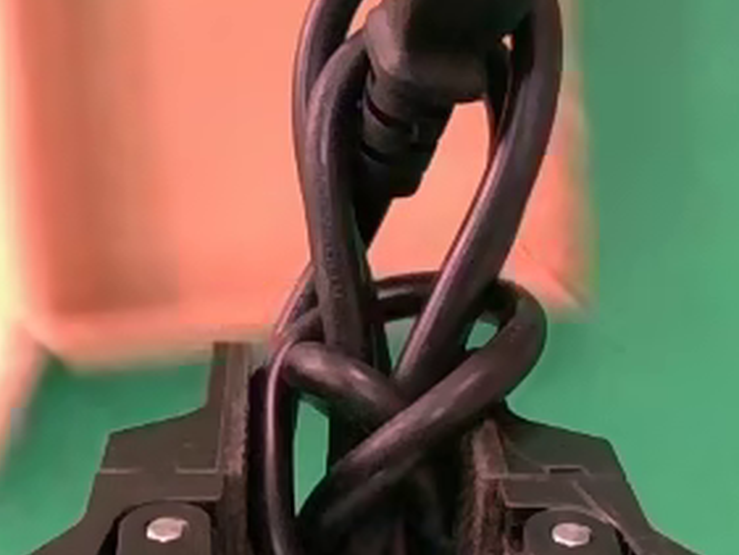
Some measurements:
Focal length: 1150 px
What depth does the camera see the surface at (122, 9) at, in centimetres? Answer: Depth: 42.4 centimetres.
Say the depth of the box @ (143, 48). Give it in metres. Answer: The box @ (143, 48) sits about 0.424 metres away.
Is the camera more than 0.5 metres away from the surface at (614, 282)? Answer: nope
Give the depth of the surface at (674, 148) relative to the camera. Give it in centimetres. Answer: Somewhere near 38.6 centimetres.
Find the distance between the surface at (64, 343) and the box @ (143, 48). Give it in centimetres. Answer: It's about 11.3 centimetres.
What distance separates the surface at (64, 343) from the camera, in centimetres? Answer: Roughly 39.6 centimetres from the viewpoint.
